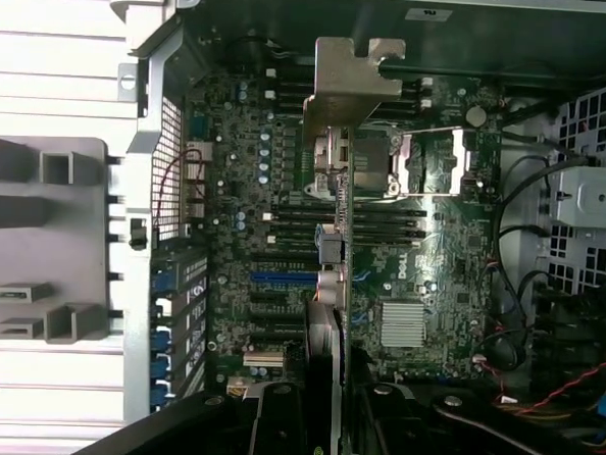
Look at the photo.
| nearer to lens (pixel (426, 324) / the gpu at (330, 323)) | the gpu at (330, 323) |
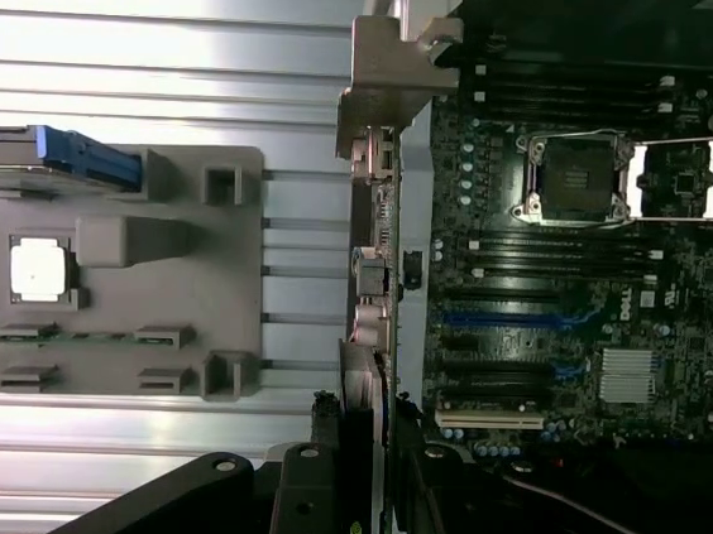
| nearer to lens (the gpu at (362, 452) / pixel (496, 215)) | the gpu at (362, 452) |
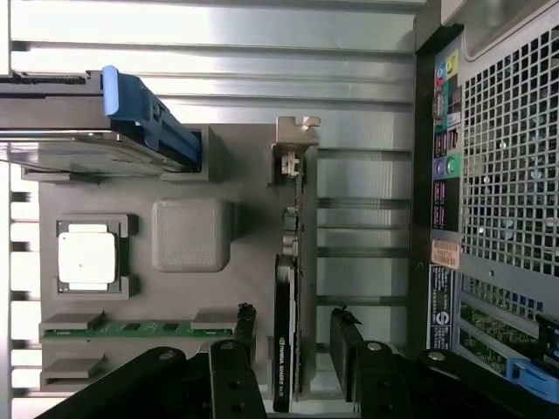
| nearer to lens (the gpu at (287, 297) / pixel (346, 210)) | the gpu at (287, 297) |
